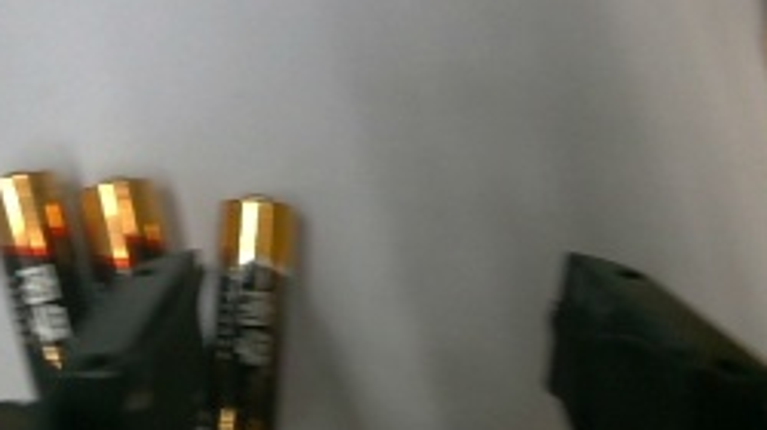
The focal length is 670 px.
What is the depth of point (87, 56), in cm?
13.5
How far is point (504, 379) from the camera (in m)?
0.14
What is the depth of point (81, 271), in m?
0.13
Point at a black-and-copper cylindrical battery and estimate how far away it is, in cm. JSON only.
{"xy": [256, 256], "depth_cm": 12.7}
